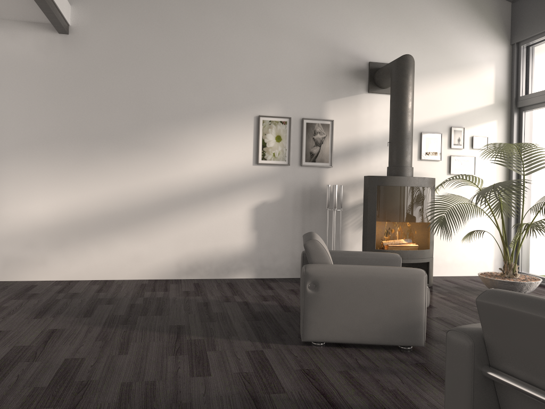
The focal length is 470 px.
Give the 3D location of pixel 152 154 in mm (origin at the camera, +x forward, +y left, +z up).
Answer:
(5338, 1358, 357)

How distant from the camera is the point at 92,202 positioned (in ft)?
17.1

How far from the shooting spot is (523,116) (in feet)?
20.2

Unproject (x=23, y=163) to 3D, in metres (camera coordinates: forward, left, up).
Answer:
(5.06, 2.67, 0.24)

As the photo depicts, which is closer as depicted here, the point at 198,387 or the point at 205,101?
the point at 198,387

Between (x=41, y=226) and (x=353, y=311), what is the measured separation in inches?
143

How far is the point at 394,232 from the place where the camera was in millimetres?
5588

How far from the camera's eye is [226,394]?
2.40 m

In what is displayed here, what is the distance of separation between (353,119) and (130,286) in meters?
3.24

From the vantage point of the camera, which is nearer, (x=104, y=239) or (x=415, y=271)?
(x=415, y=271)

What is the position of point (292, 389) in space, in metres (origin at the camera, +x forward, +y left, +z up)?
(2.49, -0.11, -1.07)

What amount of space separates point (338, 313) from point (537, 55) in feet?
17.1

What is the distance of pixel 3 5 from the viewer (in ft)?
15.2

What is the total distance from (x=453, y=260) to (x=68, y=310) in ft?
15.1

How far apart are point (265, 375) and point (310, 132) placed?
3.52 m

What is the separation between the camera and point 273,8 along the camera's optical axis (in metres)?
5.63

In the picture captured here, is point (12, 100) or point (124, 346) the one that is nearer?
point (124, 346)

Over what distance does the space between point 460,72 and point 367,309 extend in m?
4.19

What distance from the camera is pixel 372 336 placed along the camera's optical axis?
3.14 metres

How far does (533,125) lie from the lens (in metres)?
6.36

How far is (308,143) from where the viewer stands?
570cm

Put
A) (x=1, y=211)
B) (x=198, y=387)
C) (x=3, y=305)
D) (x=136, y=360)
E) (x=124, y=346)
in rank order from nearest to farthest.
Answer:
1. (x=198, y=387)
2. (x=136, y=360)
3. (x=124, y=346)
4. (x=3, y=305)
5. (x=1, y=211)

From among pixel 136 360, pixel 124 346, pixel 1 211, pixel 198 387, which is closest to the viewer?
pixel 198 387
